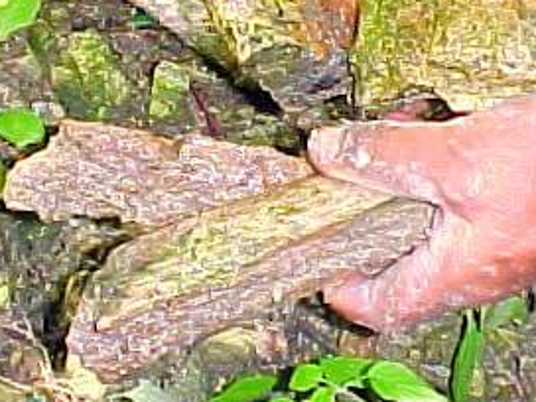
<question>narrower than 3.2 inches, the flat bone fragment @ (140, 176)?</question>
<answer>Yes.</answer>
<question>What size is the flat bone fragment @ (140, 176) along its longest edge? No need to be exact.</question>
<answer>5 inches.</answer>
